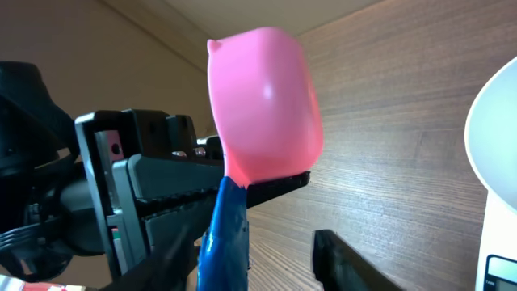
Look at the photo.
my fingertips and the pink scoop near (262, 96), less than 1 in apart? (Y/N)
N
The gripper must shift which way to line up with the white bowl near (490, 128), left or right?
right
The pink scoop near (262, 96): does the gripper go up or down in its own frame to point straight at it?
up
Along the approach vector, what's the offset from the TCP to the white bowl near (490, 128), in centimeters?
13.1 cm
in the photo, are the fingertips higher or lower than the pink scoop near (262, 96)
lower
